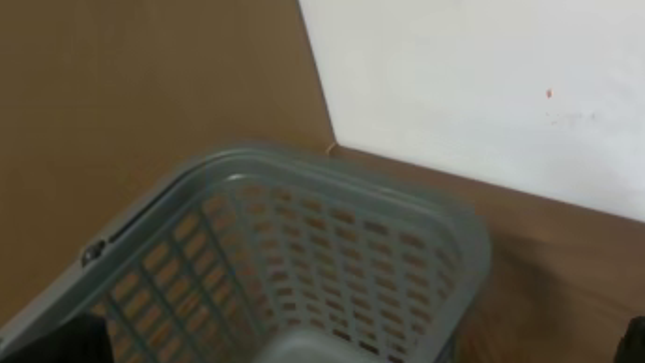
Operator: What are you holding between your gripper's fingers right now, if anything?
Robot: Nothing visible
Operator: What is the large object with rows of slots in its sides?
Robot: It is a grey plastic basket.
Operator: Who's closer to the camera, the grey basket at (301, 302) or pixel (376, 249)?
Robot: pixel (376, 249)
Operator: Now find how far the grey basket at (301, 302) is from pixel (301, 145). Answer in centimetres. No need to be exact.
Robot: 31
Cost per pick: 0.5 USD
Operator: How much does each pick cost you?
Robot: Each pick costs 0.5 USD.
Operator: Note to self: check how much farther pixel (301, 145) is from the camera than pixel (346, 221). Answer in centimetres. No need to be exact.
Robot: 38
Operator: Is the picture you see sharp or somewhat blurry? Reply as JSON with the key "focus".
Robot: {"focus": "somewhat blurry"}
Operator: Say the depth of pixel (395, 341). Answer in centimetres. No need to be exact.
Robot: 61
